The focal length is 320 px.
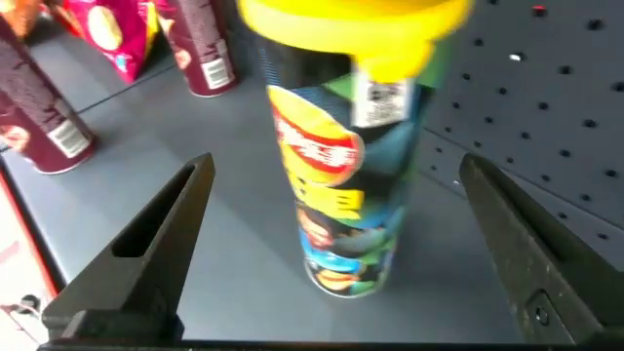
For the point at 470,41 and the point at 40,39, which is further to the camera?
the point at 40,39

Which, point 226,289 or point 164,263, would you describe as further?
point 226,289

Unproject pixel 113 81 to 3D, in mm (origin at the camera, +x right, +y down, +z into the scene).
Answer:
(-277, -135, 442)

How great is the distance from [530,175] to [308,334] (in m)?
0.196

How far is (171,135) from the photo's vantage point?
365 millimetres

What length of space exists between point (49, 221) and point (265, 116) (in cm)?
23.5

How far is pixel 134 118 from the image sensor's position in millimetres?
387

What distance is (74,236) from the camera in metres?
0.286

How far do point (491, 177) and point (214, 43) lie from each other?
33.3 cm

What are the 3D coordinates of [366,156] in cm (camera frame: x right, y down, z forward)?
(1.9, -0.8, 11.4)

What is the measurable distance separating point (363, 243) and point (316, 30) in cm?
11.6

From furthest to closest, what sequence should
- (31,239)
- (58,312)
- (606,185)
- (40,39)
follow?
(40,39) > (31,239) > (606,185) > (58,312)

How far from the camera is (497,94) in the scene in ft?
0.717

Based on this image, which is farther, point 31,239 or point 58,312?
point 31,239

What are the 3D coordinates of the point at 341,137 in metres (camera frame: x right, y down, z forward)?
(0.010, -0.014, 0.108)

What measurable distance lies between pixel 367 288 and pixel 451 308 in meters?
0.064

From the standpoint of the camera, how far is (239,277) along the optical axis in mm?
254

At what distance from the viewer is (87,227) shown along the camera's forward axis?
0.956 feet

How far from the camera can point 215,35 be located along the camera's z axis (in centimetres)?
34.8

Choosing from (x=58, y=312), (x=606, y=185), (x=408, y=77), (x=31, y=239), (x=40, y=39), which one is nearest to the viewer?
(x=58, y=312)

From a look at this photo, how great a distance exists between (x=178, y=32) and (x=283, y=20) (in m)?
0.303

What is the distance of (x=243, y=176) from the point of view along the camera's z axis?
0.321 meters

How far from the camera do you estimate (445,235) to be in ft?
0.875
